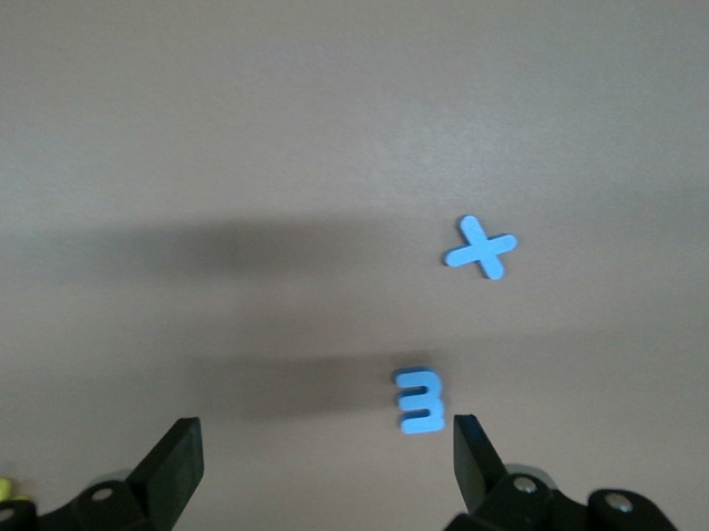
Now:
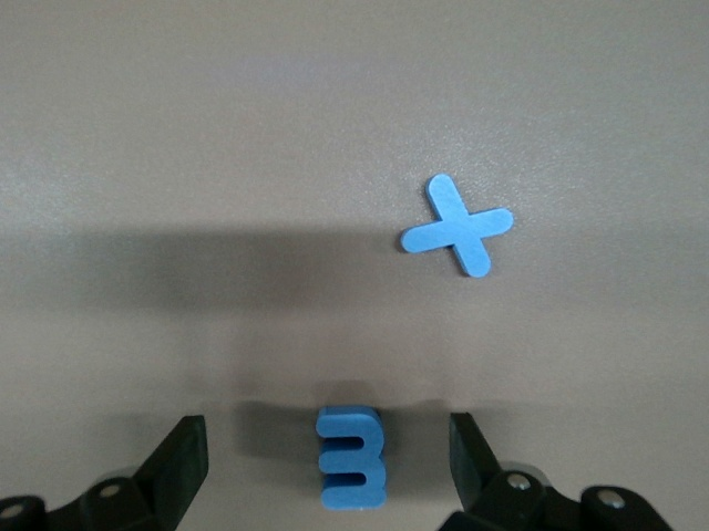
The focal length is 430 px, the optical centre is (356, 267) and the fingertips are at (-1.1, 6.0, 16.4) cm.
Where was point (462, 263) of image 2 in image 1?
[484, 271]
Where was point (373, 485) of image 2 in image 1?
[436, 415]
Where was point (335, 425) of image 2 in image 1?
[408, 380]
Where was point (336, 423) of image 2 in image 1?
[409, 378]
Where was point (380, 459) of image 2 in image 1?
[439, 398]
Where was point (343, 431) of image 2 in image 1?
[414, 383]
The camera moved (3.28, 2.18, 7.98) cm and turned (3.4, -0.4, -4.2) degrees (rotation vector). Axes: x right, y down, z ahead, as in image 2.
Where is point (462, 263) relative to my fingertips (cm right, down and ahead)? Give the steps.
Match in image 1: (484, 271)
Lens distortion: small
With the camera's turn undone = (484, 271) rotated by (-3.4, 0.4, 4.2) degrees = (486, 306)
Parallax in y = 306 - 263 = 43 px
Pixels from centre = 306 - 267 = 39 px
Depth = (focal length * move down - pixels from centre * move ahead) / parallax = (430 * 2.18 - 39 * 7.98) / 43 = (937.4 - 311.22) / 43 = 626.18 / 43 = 14.6 cm
Right of the camera = (x - centre x) * depth / focal length = (462 - 356) * 14.6 / 430 = 3.6 cm
Down from the camera = (y - centre y) * depth / focal length = (263 - 267) * 14.6 / 430 = -0.1 cm
Offset = (right, down, depth) - fingertips = (3.6, -0.1, 14.6) - (-1.1, 6.0, 16.4) = (4.7, -6.1, -1.8) cm
Between the fingers? no
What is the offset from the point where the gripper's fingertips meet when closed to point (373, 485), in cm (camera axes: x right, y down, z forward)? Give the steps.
Match in image 1: (436, 415)
Lens distortion: small
With the camera's turn undone = (436, 415) rotated by (-3.4, 0.4, 4.2) degrees = (429, 450)
Parallax in x = 429 - 373 = 56 px
Pixels from centre = 429 - 356 = 73 px
Depth = (focal length * move right - pixels from centre * move ahead) / parallax = (430 * 3.28 - 73 * 7.98) / 56 = (1410.4 - 582.54) / 56 = 827.86 / 56 = 14.8 cm
Right of the camera = (x - centre x) * depth / focal length = (373 - 356) * 14.8 / 430 = 0.6 cm
Down from the camera = (y - centre y) * depth / focal length = (485 - 267) * 14.8 / 430 = 7.5 cm
Offset = (right, down, depth) - fingertips = (0.6, 7.5, 14.8) - (-1.1, 6.0, 16.4) = (1.7, 1.5, -1.6) cm
Between the fingers? maybe
